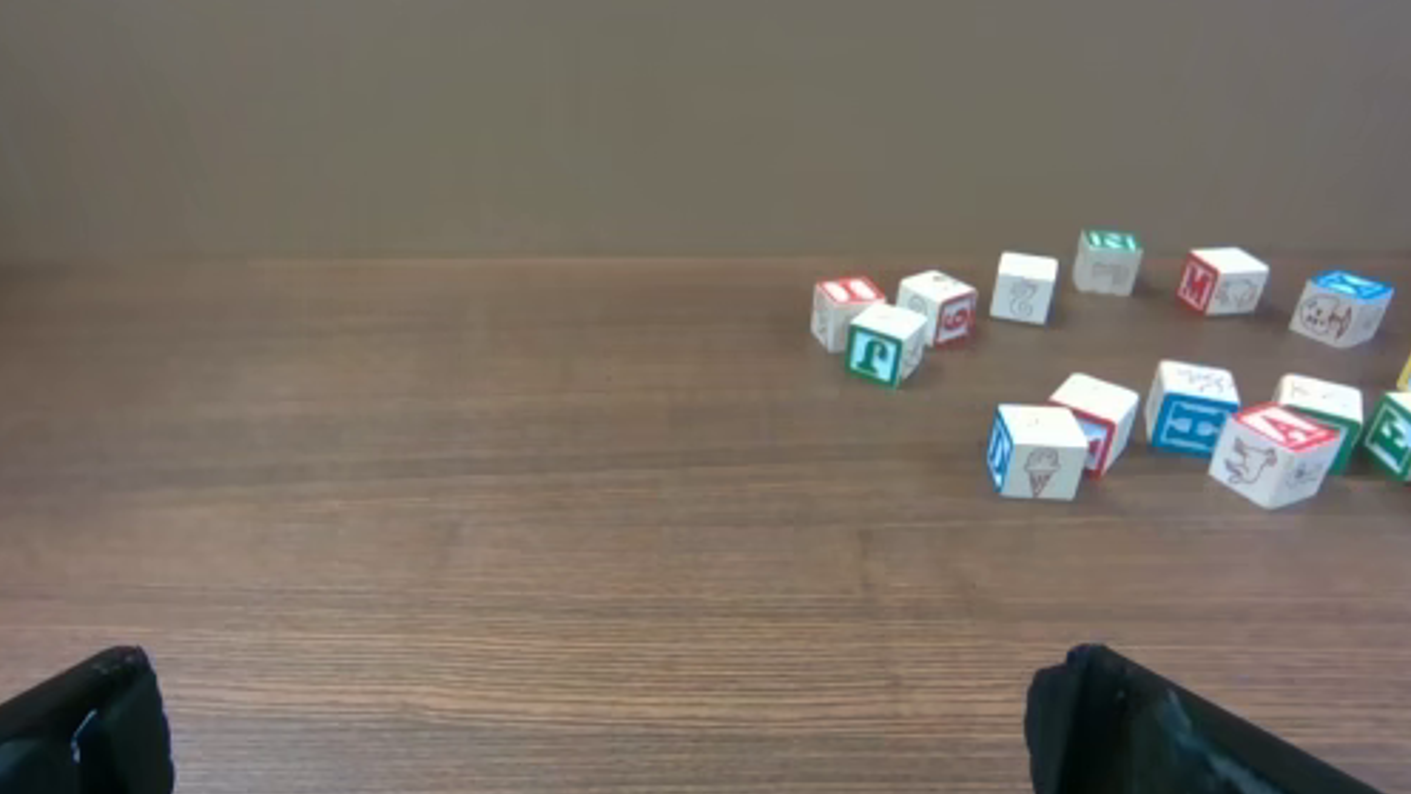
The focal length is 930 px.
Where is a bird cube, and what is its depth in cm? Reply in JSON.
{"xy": [1039, 439], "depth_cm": 37.8}
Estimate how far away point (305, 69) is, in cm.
57.1
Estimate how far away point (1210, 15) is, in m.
0.54
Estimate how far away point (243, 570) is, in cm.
36.2
